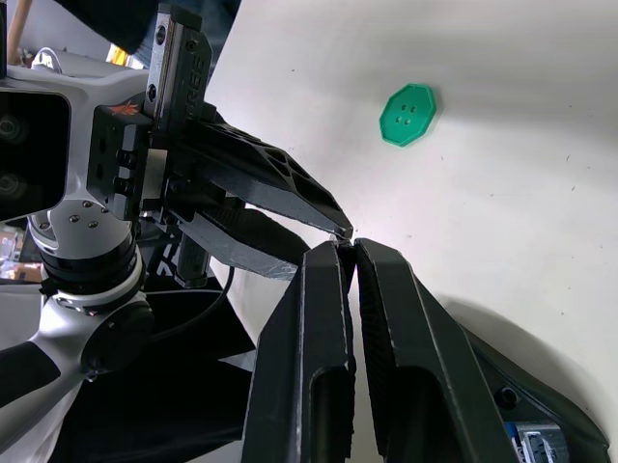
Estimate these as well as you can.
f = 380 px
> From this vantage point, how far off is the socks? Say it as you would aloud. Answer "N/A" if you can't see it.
N/A
